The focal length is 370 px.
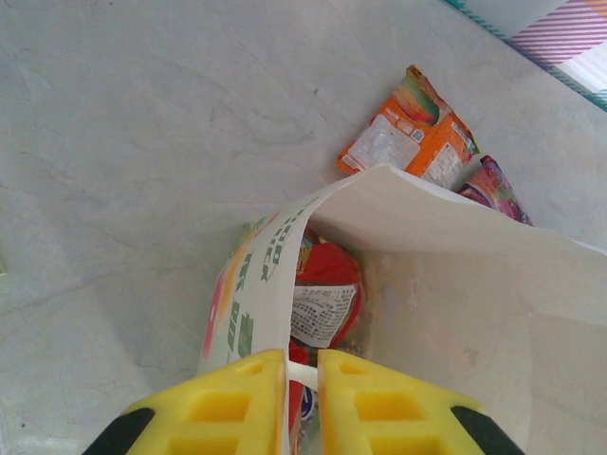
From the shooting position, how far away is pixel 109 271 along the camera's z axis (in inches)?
12.26

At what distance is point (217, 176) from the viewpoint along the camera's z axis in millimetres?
349

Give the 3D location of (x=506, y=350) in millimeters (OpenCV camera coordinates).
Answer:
(106, 62, 187)

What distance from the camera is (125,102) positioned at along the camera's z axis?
12.76 inches

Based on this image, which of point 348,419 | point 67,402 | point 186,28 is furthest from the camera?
point 186,28

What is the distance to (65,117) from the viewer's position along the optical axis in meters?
0.307

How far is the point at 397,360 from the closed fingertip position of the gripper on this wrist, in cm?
19.0

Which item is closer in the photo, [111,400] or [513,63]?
[111,400]

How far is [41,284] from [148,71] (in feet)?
0.665

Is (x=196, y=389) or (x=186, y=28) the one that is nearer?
(x=196, y=389)

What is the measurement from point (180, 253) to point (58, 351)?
121 millimetres

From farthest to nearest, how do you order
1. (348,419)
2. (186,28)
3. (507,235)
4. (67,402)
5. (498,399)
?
(186,28) → (67,402) → (498,399) → (507,235) → (348,419)

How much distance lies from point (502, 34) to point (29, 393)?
0.669m

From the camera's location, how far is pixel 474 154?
1.528 feet

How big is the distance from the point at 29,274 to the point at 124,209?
8.7 centimetres

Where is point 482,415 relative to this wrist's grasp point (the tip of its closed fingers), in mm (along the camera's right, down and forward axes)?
(30, -4, -32)

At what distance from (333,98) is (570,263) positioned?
0.972ft

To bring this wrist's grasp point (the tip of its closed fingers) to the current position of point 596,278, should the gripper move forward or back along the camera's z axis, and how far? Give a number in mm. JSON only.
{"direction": "forward", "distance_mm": 57}

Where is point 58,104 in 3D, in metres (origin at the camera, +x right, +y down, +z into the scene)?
(-0.199, -0.103, 0.305)

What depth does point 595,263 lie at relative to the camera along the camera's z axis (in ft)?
0.495

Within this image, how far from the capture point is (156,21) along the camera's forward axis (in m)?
0.338

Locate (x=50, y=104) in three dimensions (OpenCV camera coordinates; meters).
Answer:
(-0.204, -0.102, 0.303)

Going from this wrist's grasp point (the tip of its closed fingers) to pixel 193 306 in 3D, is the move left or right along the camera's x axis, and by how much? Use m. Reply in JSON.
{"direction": "left", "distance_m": 0.094}

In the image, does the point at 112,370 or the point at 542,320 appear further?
the point at 112,370

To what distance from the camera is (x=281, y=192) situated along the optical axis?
0.370 meters

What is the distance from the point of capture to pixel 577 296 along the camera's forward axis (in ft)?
0.512

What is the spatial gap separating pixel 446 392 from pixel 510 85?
0.549 meters
